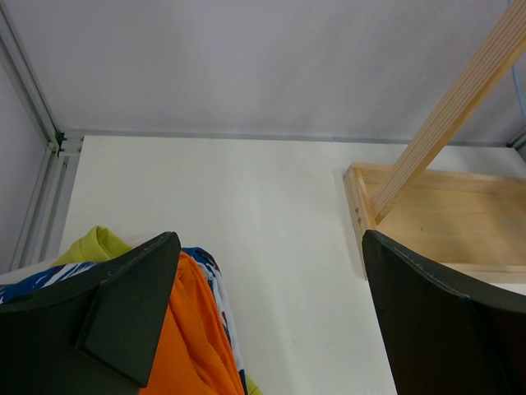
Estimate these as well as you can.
The yellow cloth seen at column 99, row 246 — how far ahead of the fingertips along the approach axis? Answer: 100 mm.
Figure out the distance from the fingertips to the orange garment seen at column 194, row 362. Answer: 132 mm.
From the wrist camera, does the yellow cloth seen at column 99, row 246 show up left or right of the gripper? Answer: Left.
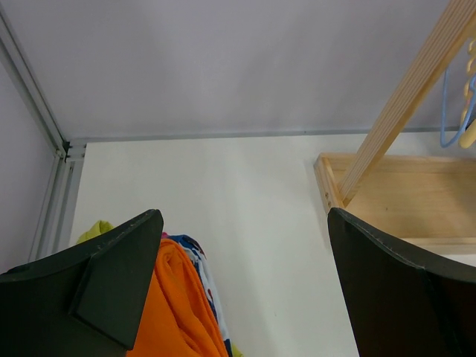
Figure out the distance from the fingertips to the orange garment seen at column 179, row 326. Answer: 145 mm.
